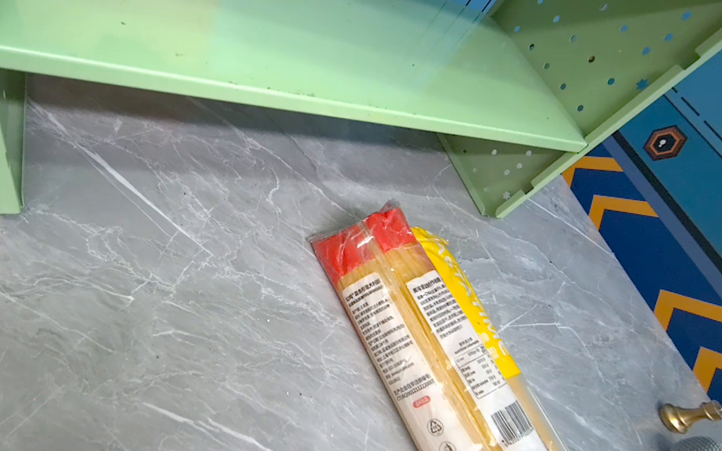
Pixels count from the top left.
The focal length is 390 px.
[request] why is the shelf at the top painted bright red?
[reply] it isn't red, it's light green
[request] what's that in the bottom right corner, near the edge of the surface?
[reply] it's a small brass-coloured metal piece that looks like a knob or handle.
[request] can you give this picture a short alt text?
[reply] packet of noodles on a grey marbled surface beneath a green shelf
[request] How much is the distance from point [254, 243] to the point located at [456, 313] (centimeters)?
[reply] Roughly 17.1 cm in a straight line.
